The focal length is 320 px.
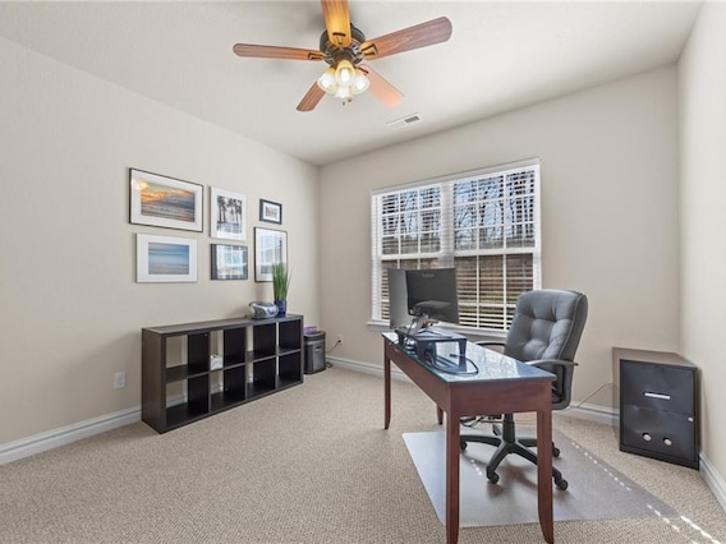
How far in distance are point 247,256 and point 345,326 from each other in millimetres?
1570

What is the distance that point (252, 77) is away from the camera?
2.53 metres

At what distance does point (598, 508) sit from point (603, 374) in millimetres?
1360

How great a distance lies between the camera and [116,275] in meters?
2.60

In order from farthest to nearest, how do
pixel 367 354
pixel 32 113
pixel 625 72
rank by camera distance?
pixel 367 354
pixel 625 72
pixel 32 113

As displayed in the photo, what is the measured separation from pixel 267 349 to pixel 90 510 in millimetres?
1950

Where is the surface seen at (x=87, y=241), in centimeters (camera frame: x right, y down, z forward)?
(-215, -23, 244)

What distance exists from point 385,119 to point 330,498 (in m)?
3.19

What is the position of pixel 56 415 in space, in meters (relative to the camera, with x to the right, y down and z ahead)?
(-2.22, 1.04, 2.26)

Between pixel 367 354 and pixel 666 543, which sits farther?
pixel 367 354

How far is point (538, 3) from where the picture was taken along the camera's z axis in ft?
6.25

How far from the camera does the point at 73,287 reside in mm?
2358

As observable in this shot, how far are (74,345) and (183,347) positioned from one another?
31.5 inches

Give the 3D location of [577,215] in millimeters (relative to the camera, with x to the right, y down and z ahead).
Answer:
(1844, -492, 2856)

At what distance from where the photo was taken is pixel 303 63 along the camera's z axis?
2375mm

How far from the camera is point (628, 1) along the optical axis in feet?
6.31

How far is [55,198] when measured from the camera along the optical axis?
2280 millimetres

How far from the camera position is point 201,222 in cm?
319

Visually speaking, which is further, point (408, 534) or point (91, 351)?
point (91, 351)

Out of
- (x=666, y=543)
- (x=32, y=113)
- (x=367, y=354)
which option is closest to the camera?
(x=666, y=543)

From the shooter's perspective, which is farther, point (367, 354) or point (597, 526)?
point (367, 354)

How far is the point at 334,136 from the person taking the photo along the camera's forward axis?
3637mm

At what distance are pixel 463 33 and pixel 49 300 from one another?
340 cm
